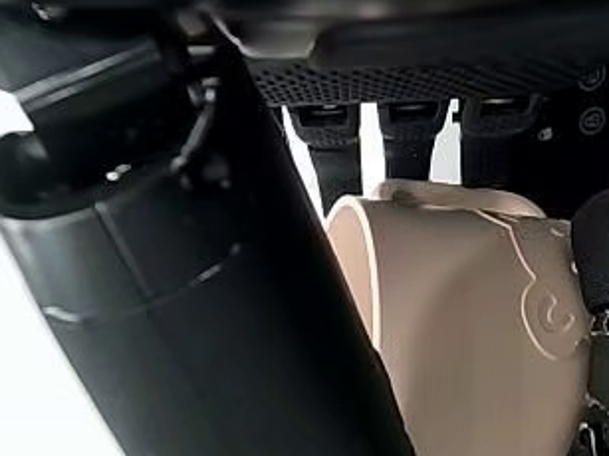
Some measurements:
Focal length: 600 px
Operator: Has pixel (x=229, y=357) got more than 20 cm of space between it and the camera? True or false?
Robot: false
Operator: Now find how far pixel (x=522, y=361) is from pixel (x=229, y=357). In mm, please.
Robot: 55
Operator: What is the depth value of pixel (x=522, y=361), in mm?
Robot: 96
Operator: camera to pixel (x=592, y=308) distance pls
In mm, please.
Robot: 92
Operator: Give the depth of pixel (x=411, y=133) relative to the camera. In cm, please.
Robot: 12.8
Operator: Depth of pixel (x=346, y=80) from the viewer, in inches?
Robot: 3.3
